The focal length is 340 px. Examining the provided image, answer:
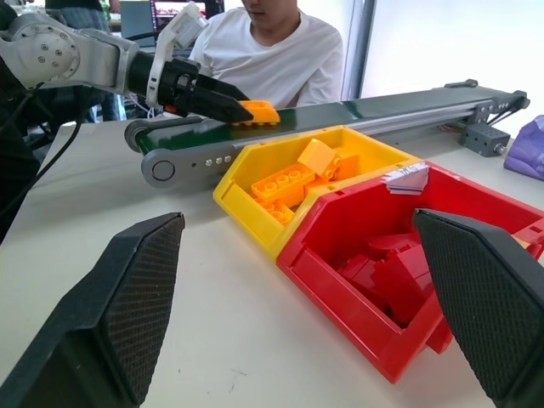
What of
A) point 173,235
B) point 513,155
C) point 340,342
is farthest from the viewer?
point 513,155

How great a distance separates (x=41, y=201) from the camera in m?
0.387

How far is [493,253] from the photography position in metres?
0.069

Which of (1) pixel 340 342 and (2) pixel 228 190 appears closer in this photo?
(1) pixel 340 342

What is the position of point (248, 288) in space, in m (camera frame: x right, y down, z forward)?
(-0.016, 0.069, 0.275)

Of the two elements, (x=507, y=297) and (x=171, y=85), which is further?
(x=171, y=85)

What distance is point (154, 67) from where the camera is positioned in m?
0.372

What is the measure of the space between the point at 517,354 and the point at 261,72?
2.895ft

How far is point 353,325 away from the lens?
21.2 centimetres

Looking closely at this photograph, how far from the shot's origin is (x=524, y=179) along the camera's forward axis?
0.474 metres

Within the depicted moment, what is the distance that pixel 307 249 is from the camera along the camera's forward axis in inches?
10.01

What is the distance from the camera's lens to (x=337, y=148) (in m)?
0.402

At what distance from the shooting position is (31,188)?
411 millimetres

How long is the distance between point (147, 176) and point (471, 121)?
21.66 inches

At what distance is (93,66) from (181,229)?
348mm

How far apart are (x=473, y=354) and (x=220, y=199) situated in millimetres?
288

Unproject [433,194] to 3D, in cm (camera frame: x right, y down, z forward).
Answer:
(15.5, -0.9, 31.7)

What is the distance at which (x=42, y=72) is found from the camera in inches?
13.50

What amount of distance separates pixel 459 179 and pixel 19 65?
43.4 cm

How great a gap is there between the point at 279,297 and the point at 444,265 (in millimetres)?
195

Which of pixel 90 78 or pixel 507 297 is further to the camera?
pixel 90 78

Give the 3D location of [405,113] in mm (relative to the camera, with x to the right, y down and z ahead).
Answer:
(205, -136, 506)

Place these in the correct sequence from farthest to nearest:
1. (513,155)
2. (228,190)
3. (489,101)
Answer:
(489,101)
(513,155)
(228,190)
